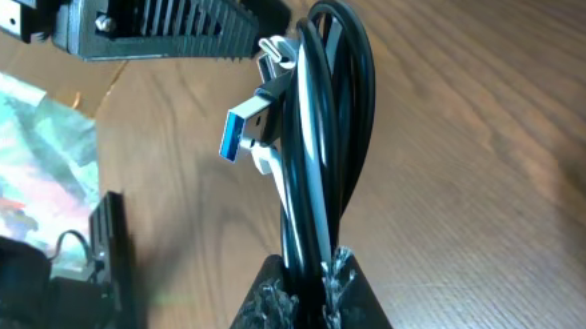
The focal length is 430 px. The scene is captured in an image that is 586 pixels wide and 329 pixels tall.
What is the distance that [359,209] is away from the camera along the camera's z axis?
331 mm

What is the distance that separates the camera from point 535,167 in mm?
249

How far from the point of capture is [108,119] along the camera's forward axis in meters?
0.862

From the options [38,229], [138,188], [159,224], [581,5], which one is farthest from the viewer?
[38,229]

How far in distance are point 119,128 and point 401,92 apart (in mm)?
607

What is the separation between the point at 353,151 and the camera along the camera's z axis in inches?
3.76

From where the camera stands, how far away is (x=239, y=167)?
0.468 m

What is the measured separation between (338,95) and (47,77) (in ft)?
3.161

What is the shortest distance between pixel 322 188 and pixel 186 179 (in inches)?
18.72

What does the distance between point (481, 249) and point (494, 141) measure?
6.9 centimetres

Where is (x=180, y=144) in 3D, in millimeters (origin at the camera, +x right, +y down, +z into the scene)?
(-152, -28, 589)

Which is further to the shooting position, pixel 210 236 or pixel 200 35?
pixel 210 236

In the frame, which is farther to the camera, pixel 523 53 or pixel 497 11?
pixel 497 11

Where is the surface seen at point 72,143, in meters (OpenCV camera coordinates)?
(-0.507, -0.050, 0.999)

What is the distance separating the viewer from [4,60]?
0.845 meters

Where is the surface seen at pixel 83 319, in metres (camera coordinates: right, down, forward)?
(-0.225, 0.166, 0.474)

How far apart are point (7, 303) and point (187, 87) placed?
35.4 cm

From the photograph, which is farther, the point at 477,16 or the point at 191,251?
the point at 191,251

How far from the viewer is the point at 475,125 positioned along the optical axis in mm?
285

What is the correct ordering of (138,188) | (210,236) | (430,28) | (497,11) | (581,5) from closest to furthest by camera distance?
(581,5) < (497,11) < (430,28) < (210,236) < (138,188)

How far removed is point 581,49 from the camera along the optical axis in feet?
0.827

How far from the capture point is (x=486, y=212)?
26.0 centimetres

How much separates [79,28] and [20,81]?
0.852m
